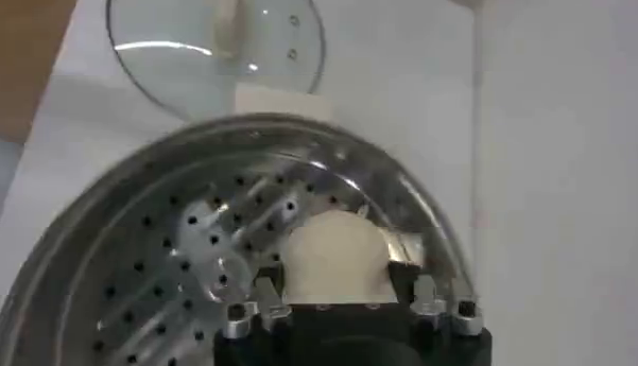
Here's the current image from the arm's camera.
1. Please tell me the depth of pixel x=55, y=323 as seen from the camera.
0.221 m
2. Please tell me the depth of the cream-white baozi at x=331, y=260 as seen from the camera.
0.182 m
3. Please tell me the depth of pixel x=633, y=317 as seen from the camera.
0.327 m
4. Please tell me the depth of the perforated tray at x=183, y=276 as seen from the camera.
0.262 m
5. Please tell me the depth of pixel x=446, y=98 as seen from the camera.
0.575 m
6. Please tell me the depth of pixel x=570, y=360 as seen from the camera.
0.368 m
